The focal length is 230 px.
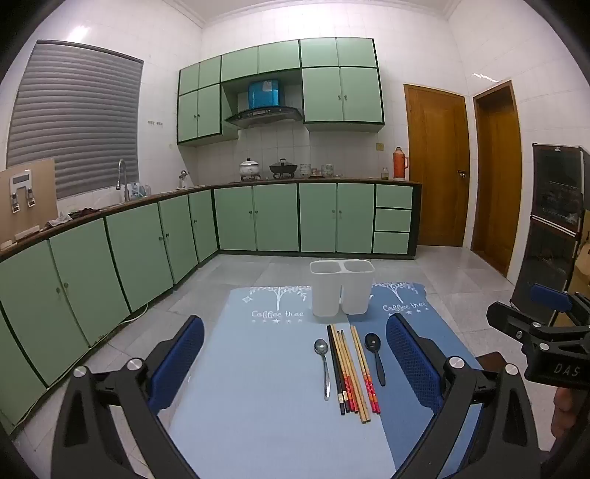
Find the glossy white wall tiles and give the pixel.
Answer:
(85,32)

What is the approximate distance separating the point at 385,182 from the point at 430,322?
173.5cm

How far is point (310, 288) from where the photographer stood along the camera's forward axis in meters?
0.68

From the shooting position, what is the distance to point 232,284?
1.81 meters

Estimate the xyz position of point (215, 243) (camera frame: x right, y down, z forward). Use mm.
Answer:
(-877, -76, 2421)

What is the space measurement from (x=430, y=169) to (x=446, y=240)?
0.94m

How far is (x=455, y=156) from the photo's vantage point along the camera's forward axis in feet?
6.92

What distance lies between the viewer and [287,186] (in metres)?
2.12

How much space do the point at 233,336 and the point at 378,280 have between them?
1.54 metres

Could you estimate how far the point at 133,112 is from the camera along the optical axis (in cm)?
149.0

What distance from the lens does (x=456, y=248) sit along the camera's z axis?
7.819 feet

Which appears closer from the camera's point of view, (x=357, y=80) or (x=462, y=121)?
(x=357, y=80)

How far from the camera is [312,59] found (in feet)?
5.52

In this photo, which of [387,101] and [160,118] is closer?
[160,118]

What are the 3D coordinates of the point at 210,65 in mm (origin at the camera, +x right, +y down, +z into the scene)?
(-990, -2165, 1841)

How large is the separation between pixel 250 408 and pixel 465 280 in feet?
6.87

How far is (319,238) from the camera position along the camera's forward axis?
2240 mm

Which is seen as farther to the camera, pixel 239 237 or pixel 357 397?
pixel 239 237
